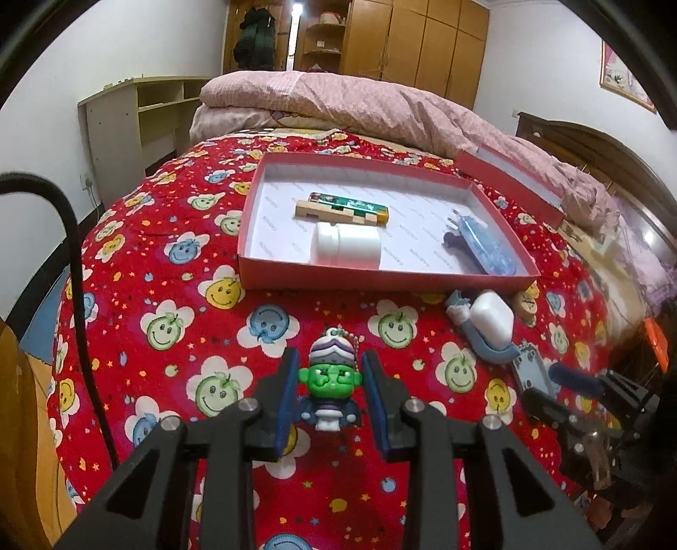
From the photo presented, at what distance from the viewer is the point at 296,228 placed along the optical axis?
22.4 centimetres

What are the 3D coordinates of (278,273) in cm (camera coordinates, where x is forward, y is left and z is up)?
(16.3, 3.1, 1.0)

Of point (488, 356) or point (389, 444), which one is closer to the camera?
point (389, 444)

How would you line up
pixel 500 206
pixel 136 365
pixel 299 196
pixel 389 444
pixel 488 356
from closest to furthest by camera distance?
pixel 389 444, pixel 136 365, pixel 488 356, pixel 299 196, pixel 500 206

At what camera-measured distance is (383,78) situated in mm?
2040

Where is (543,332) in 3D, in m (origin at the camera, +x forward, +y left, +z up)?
(0.194, -0.222, -0.045)

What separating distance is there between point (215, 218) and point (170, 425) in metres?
0.198

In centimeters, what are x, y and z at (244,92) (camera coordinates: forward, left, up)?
(58.9, 25.1, 59.5)

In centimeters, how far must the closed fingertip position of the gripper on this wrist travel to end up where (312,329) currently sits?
4.0

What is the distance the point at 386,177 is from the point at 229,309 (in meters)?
0.240

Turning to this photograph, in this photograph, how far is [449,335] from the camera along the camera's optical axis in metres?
0.178

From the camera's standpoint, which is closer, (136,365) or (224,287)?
(136,365)

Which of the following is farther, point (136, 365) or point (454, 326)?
point (454, 326)

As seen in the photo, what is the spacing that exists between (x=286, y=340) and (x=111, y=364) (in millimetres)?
125

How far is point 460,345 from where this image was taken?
0.571 feet

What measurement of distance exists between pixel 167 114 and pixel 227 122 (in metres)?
1.293

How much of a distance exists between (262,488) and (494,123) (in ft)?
10.321

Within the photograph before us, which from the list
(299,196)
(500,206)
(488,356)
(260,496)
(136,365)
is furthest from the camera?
(500,206)

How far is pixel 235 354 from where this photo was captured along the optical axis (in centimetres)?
15.0

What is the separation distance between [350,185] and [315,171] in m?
0.044

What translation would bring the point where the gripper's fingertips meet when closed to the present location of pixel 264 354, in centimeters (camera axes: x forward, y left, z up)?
(2.3, 3.8, -0.6)

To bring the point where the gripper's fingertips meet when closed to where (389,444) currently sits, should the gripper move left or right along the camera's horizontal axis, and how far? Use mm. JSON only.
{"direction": "right", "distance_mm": 19}

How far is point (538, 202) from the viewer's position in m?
0.375

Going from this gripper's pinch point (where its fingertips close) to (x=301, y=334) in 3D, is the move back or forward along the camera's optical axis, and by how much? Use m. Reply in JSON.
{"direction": "forward", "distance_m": 0.034}

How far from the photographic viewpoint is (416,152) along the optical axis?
66.1cm

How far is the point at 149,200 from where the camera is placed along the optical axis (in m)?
0.229

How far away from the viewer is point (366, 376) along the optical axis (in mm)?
104
